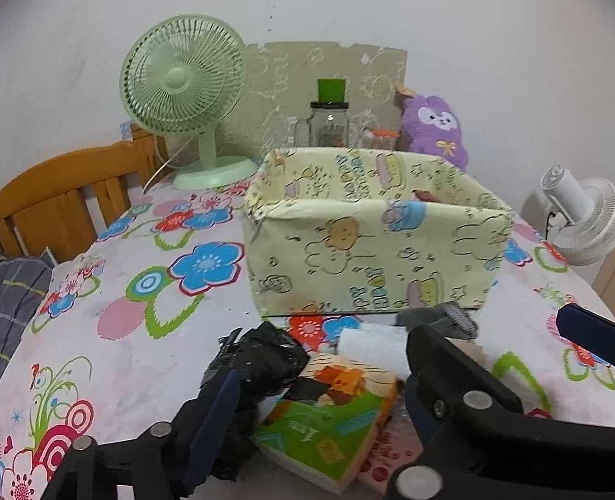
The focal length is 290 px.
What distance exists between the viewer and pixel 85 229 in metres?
0.685

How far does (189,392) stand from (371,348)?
0.403 feet

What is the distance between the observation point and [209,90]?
38.5 cm

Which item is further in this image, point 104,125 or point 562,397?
point 104,125

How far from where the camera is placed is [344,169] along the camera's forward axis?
0.304 metres

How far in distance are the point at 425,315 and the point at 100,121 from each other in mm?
809

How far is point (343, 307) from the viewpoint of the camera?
216mm

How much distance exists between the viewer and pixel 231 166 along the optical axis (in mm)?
538

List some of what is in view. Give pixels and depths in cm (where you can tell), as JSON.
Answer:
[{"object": "green desk fan", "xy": [184, 73], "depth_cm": 35.2}, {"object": "crumpled black plastic bag", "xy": [260, 358], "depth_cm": 15.3}, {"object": "green lid", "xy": [331, 91], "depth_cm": 47.1}, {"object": "wooden chair", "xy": [56, 201]}, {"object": "yellow cartoon-print fabric basket", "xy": [379, 258], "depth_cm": 19.2}]

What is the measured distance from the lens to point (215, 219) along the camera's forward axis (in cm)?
38.8

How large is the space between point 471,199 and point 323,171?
15.2 cm

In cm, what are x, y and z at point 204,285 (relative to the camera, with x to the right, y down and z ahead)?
(-9.8, 3.1, 26.4)

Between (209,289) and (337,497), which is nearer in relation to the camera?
(337,497)

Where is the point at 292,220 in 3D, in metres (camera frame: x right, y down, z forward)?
(-0.009, -0.018, 0.171)

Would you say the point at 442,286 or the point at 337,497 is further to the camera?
the point at 442,286

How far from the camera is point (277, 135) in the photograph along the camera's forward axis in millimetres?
635

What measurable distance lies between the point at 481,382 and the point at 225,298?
223 millimetres

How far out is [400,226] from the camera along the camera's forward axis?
178mm
